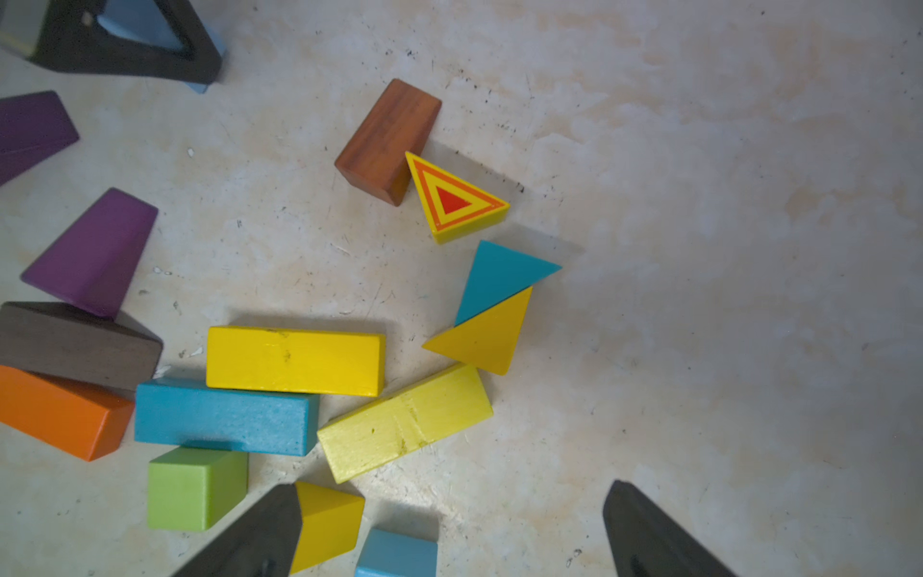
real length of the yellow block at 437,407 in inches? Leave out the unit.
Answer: 3.4
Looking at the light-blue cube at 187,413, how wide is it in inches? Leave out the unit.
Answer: 1.2
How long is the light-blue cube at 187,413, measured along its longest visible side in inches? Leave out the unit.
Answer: 3.7
